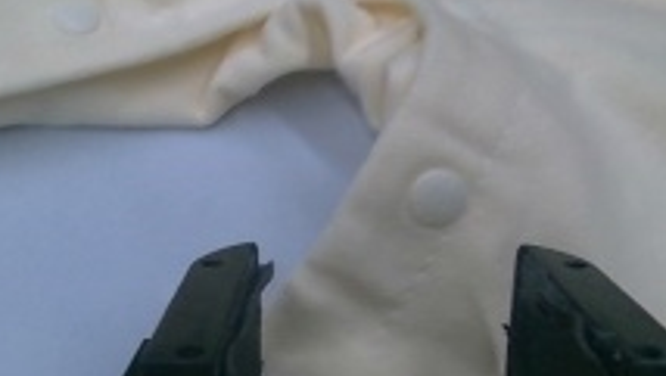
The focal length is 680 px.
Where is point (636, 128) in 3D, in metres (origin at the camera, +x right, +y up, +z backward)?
(0.066, 0.013, -0.148)

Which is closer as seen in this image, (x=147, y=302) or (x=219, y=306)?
(x=219, y=306)

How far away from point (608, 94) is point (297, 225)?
3.03 inches

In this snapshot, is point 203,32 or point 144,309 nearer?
point 144,309

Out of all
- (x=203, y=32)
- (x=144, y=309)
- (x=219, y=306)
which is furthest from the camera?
(x=203, y=32)

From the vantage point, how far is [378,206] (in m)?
0.113

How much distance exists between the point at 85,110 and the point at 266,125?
0.126 ft

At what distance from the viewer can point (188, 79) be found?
15.3cm

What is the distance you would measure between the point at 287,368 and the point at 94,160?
6.6 cm

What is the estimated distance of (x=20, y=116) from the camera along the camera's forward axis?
143mm

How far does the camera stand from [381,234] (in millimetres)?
112

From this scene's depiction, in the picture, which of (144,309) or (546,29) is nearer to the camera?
(144,309)

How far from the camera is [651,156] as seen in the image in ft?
0.471

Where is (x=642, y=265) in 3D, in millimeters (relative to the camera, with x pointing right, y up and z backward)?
(58, -15, -126)

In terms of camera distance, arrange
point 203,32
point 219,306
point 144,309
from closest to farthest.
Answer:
point 219,306 → point 144,309 → point 203,32

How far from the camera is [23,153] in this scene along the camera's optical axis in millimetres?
139

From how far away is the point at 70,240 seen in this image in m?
0.123

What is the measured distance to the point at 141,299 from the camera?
0.114 metres

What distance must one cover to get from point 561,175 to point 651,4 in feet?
0.252

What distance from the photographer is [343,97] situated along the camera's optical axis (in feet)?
0.524

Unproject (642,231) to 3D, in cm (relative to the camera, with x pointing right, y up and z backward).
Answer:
(6.0, -0.9, -13.1)

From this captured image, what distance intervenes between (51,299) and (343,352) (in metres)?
0.051

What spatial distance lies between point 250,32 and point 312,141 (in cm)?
3.0
